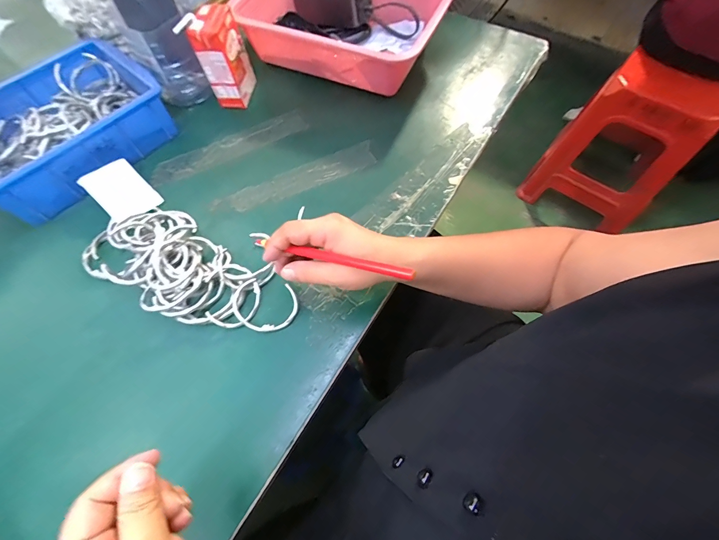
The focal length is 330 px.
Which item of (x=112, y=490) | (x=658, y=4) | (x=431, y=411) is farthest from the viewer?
(x=658, y=4)

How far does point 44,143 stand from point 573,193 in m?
1.378

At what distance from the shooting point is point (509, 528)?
166 mm

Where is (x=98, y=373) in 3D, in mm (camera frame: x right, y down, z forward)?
(-273, 108, 342)

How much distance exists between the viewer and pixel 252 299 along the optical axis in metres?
0.358

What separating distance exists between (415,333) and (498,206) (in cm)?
96.0

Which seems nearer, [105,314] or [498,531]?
[498,531]

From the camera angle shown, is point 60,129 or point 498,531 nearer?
point 498,531

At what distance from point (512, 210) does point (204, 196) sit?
3.850ft

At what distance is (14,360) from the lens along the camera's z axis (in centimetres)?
35.2

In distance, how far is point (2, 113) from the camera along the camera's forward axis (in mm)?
440

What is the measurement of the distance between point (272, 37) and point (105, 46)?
0.235 m

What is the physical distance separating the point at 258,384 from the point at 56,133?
39.9cm

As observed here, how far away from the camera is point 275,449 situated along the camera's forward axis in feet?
0.988

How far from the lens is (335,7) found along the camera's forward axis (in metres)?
0.522

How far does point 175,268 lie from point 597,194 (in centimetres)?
130.4

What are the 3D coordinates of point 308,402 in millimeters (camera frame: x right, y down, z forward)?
(-50, 130, 321)

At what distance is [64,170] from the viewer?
398 mm

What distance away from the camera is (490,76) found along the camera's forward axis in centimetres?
50.2

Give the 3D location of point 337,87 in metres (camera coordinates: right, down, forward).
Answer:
(-0.035, -0.282, 0.506)

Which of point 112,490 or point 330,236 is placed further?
point 330,236

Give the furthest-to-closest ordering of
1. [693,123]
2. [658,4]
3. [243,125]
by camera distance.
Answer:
1. [693,123]
2. [658,4]
3. [243,125]

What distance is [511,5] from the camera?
64.37 inches
